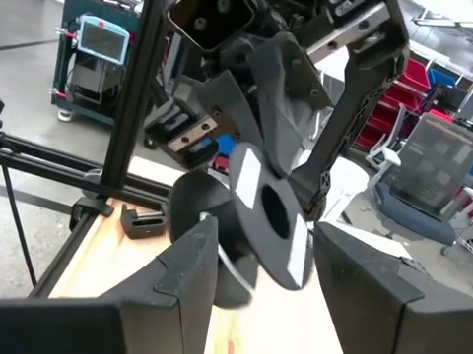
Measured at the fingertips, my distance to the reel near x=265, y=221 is 2.7 centimetres.
